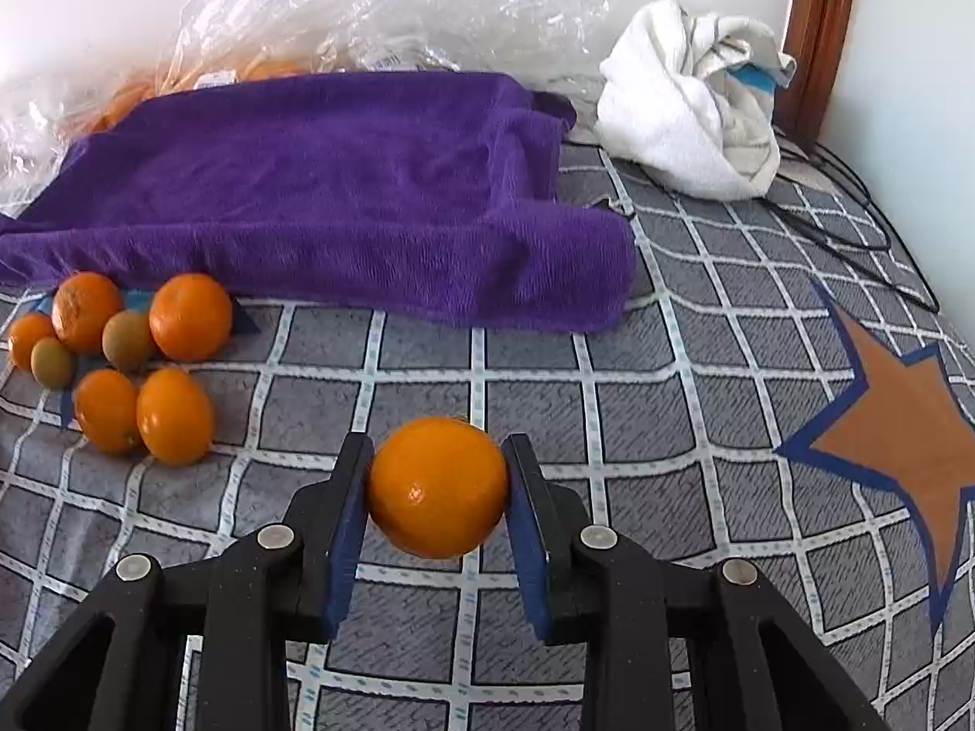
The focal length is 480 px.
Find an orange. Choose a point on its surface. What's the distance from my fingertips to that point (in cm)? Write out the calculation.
Where the fingertips would meet: pixel (439, 458), depth ≈ 12.9 cm
Orange: pixel (437, 482), depth ≈ 9.5 cm
Forward = object depth − fingertip depth = 9.5 − 12.9 = -3.4 cm
Right of the fingertips ≈ -0.1 cm
Down from the fingertips ≈ -0.4 cm
Distance = √(forward² + right² + down²) = √((-3.4)² + (-0.1)² + (-0.4)²) = 3.4 cm
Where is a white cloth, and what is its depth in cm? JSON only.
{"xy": [674, 108], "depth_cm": 23.8}
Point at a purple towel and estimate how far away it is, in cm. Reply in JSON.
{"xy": [403, 192], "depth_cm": 26.5}
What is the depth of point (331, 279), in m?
0.21
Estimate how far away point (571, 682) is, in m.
0.11
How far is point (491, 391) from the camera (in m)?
0.18
